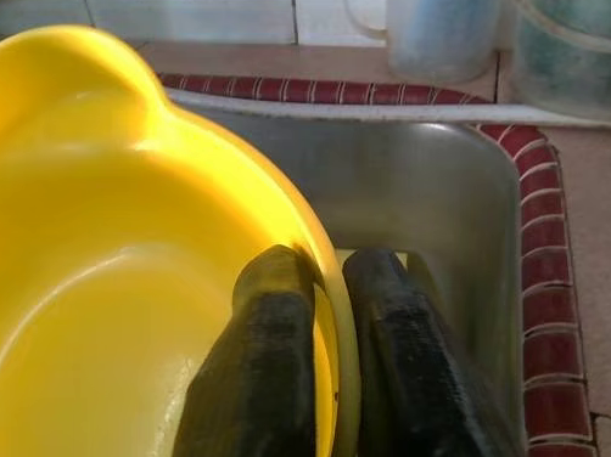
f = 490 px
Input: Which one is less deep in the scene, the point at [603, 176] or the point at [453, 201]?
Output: The point at [603, 176].
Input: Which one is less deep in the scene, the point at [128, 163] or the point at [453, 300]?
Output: The point at [128, 163].
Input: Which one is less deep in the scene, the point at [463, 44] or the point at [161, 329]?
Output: The point at [161, 329].
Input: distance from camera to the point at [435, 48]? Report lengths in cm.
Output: 29.5cm.
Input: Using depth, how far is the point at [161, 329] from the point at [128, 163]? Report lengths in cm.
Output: 4.7cm.
